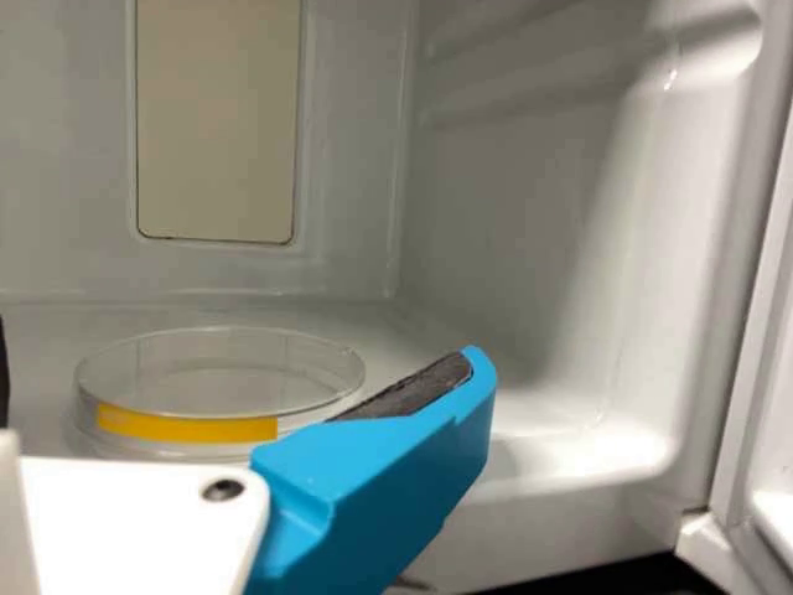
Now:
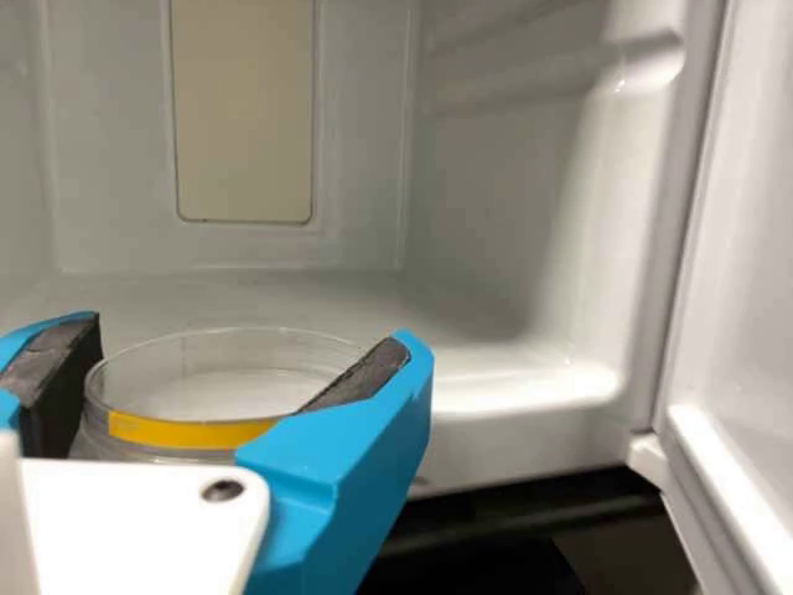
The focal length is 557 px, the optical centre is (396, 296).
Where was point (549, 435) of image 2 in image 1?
[582, 519]
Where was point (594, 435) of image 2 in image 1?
[637, 517]
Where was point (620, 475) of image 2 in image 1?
[665, 564]
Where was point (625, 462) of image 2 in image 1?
[672, 550]
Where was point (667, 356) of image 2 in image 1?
[731, 417]
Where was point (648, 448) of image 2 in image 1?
[703, 531]
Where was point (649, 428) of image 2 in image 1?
[705, 506]
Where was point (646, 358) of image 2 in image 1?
[703, 418]
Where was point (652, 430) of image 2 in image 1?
[707, 509]
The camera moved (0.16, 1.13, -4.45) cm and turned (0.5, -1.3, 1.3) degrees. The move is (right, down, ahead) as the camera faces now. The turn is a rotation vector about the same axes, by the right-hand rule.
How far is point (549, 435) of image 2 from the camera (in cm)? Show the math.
Same point in image 1: (582, 519)
Lens distortion: small
With the camera's turn undone = (582, 519) rotated by (-0.5, 1.3, -1.3) degrees = (602, 522)
Shift in y = 522 - 435 = 87 px
Pixels from centre = 522 - 296 = 226 px
Depth = (focal length · move down - pixels from centre · move ahead) / shift = (557 · 1.13 - 226 · (-4.45)) / 87 = (629.41 - (-1005.7)) / 87 = 1635.11 / 87 = 18.8 cm
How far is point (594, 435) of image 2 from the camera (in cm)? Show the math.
Same point in image 1: (637, 517)
Lens distortion: small
With the camera's turn undone = (637, 517) rotated by (-0.5, 1.3, -1.3) degrees = (658, 519)
Shift in y = 519 - 435 = 84 px
Pixels from centre = 519 - 296 = 223 px
Depth = (focal length · move down - pixels from centre · move ahead) / shift = (557 · 1.13 - 223 · (-4.45)) / 84 = (629.41 - (-992.35)) / 84 = 1621.76 / 84 = 19.3 cm
